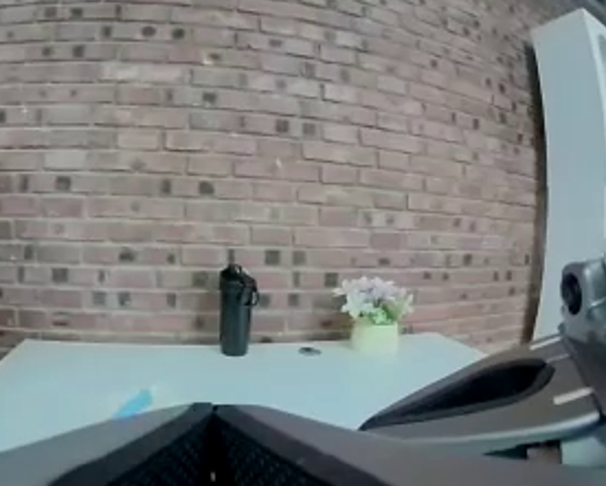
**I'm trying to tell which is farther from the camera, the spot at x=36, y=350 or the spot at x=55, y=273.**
the spot at x=55, y=273

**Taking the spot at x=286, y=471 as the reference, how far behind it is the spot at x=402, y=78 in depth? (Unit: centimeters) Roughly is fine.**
92 cm

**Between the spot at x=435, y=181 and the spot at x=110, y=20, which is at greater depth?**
the spot at x=435, y=181

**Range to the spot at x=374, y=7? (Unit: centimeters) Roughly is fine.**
95 cm

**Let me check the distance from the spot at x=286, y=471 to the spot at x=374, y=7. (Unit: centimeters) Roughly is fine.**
120 cm

